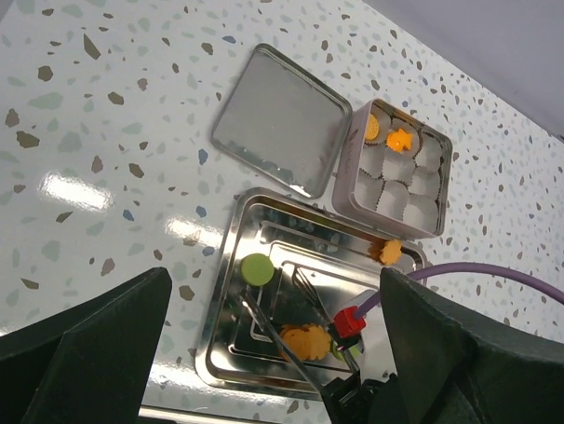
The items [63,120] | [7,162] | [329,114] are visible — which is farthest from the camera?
[329,114]

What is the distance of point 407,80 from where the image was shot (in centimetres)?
67.0

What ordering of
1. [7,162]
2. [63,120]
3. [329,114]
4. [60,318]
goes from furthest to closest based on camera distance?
1. [329,114]
2. [63,120]
3. [7,162]
4. [60,318]

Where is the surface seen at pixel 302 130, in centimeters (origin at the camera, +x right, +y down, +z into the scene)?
(3.2, -12.3, 55.3)

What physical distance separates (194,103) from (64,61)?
0.152m

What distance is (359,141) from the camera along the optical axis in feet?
1.763

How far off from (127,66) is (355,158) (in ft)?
1.074

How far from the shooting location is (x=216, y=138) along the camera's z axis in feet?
1.613

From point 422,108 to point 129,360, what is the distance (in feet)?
2.253

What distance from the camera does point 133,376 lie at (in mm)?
113

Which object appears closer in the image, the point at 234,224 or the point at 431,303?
the point at 431,303

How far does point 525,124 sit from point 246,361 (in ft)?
2.649

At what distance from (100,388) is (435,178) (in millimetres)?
610

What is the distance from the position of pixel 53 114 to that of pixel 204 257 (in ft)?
0.777

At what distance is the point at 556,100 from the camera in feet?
2.586

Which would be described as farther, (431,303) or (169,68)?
(169,68)

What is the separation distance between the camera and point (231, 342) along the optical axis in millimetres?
457

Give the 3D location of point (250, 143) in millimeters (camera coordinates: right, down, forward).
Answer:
(-43, -95, 513)

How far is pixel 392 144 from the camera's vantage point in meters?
0.600

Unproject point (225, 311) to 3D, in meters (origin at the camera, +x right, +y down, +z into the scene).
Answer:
(-0.071, 0.126, 0.460)

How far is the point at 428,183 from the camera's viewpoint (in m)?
0.607

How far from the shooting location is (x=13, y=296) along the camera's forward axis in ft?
1.225
